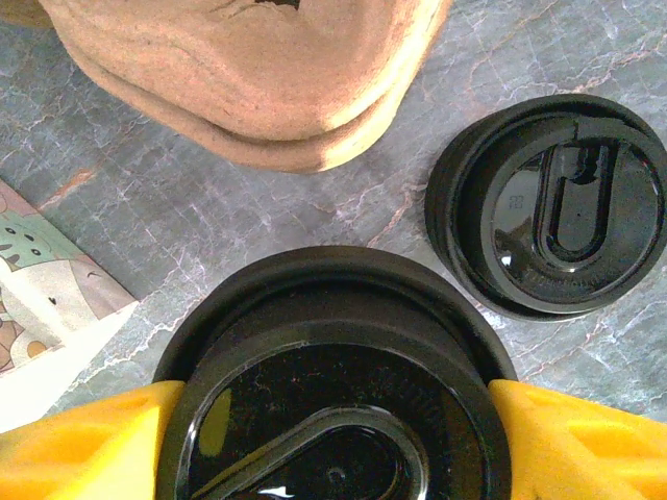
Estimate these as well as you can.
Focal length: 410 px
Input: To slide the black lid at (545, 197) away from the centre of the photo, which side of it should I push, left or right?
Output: left
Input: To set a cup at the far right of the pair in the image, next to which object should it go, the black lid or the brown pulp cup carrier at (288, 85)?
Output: the black lid
